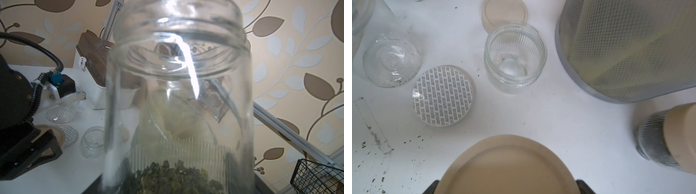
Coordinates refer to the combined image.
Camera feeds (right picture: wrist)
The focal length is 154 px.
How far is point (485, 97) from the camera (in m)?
0.237
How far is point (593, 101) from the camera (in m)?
0.260
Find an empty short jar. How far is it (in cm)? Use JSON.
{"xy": [515, 59], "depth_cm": 26.0}
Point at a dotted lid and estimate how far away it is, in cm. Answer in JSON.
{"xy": [443, 97], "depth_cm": 22.1}
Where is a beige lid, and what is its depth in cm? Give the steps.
Location: (505, 10)
Endpoints: (481, 16), (524, 3)
Size in pixels = √((524 - 481)² + (16 - 3)²) = 45 px
Actual size ≈ 8.2 cm
Distance = focal length · actual size / size in pixels = 154 · 8.2 / 45 = 28.1 cm
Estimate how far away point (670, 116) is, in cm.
19.6
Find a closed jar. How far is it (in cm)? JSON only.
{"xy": [683, 140], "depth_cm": 17.6}
